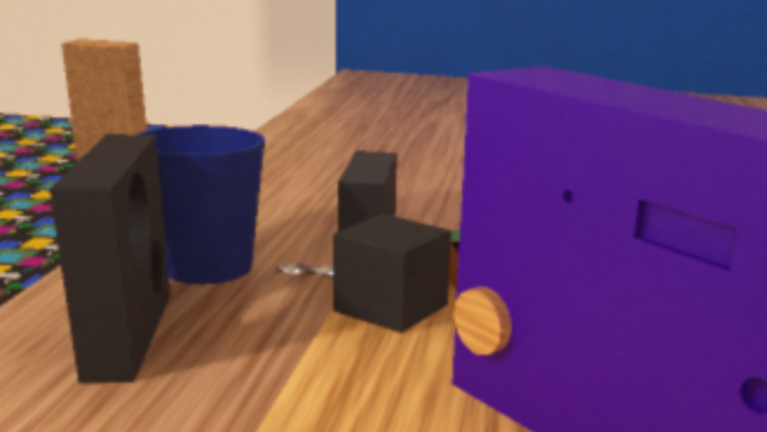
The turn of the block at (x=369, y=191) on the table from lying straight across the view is 84°.
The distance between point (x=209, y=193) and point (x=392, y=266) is 13.6cm.
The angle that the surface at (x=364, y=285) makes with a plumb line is 0°.
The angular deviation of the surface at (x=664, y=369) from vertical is 0°.
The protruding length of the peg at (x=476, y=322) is 0.8cm.
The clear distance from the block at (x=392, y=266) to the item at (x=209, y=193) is 8.0cm.
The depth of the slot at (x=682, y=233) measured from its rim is 0.5cm.
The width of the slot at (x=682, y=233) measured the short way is 1.7cm.
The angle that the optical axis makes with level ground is 18°.
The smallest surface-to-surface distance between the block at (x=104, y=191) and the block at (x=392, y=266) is 10.6cm.
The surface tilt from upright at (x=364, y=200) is 0°.
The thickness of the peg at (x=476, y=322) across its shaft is 3.4cm.
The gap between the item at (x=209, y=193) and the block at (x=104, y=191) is 0.9cm.
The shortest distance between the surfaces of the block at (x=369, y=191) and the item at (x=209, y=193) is 6.1cm.
